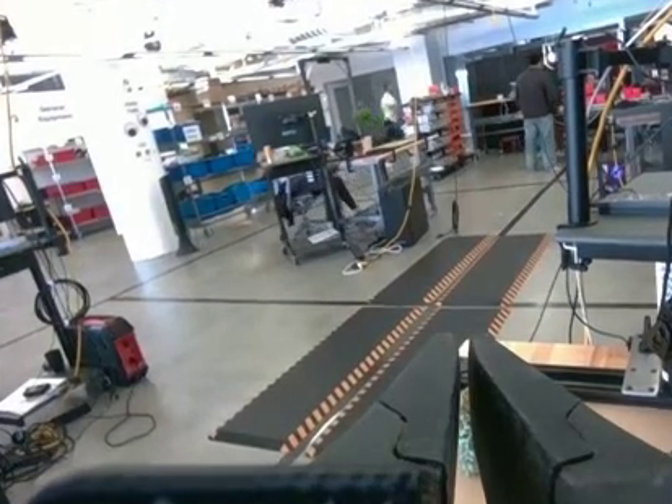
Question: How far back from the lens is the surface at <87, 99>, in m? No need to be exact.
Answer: Approx. 5.87 metres

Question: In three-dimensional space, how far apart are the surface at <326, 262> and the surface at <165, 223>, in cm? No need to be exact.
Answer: Approx. 214 centimetres

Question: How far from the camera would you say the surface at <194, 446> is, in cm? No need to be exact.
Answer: Approx. 262 centimetres

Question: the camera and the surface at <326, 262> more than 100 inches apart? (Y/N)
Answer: Y

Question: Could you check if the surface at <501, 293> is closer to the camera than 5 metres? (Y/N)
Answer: Y

